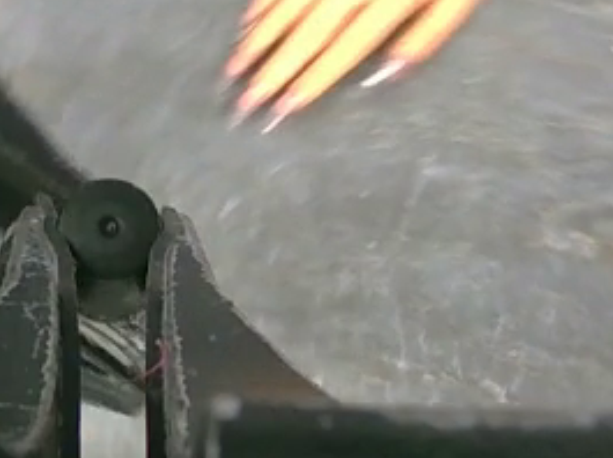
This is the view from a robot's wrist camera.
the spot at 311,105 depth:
47.3 cm
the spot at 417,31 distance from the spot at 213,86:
10.7 cm
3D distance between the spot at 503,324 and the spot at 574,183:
8.0 cm
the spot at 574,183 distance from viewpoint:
47.6 cm
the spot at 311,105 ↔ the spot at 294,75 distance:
2.1 cm
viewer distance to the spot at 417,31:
46.7 cm
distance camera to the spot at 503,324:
45.8 cm
